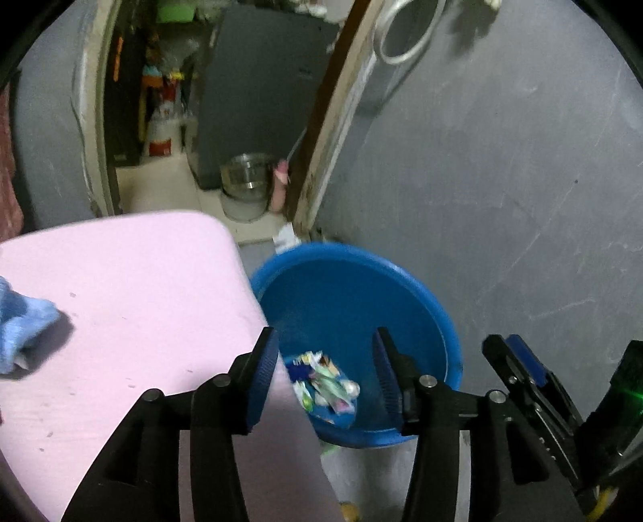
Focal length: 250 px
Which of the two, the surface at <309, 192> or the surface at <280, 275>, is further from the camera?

the surface at <309, 192>

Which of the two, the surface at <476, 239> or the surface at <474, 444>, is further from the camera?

the surface at <476, 239>

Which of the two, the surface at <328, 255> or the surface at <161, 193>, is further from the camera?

the surface at <161, 193>

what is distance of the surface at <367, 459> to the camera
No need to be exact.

46 cm

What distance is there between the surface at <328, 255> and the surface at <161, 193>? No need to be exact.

101 cm

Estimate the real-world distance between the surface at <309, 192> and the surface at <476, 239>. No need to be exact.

58 cm

